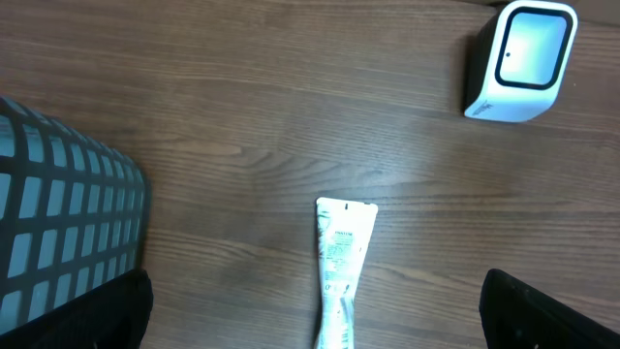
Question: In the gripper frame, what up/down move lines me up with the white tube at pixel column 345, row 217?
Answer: The gripper should go 5.8 inches down.

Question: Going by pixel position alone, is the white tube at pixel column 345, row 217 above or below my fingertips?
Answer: The white tube at pixel column 345, row 217 appears above the fingertips in the picture.

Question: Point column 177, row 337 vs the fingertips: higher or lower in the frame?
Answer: In the frame, point column 177, row 337 appears lower than the fingertips.

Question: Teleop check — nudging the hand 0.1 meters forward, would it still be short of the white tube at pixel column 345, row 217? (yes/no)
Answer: Yes.

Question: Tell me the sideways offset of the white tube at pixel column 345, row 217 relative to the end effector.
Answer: Probably 1.6 inches to the right.

